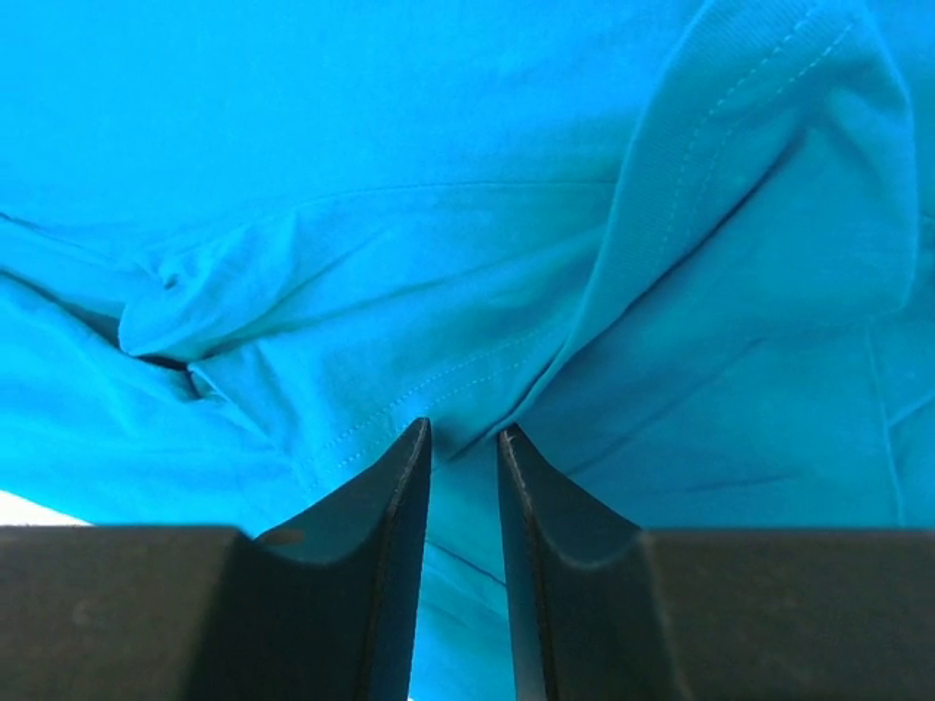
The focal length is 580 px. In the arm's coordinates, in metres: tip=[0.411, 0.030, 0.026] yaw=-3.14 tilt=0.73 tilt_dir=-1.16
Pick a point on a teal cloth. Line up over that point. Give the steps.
Teal cloth: pixel (631, 230)
Spot straight below the gripper: (470, 423)
Offset right in the picture ≈ 0.040 m
Offset up in the picture ≈ 0.051 m
Picture right, in the arm's axes = (cos(yaw), sin(yaw)) = (cos(-3.14), sin(-3.14)) = (-1.000, -0.002)
Picture up, in the arm's axes = (-sin(yaw), cos(yaw)) = (0.002, -1.000)
Move = offset right × picture right + offset up × picture up = 0.040 × (-1.000, -0.002) + 0.051 × (0.002, -1.000) = (-0.040, -0.051) m
Goal = tip + move = (0.411, 0.030) + (-0.040, -0.051) = (0.371, -0.021) m
Length of the move = √((-0.040)² + (-0.051)²) = 0.065 m
Lined up before the move (within 0.02 m)? 0.065 ≥ 0.02, so no
